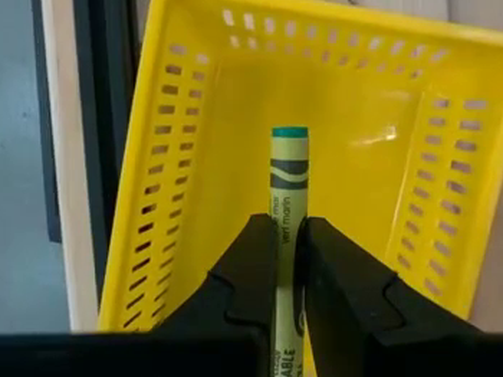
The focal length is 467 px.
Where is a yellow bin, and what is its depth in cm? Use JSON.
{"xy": [173, 80], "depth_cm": 16.1}
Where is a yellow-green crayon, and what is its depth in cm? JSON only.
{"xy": [289, 174], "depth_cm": 9.9}
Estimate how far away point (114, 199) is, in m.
0.190
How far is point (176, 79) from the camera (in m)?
0.162
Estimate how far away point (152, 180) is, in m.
0.162
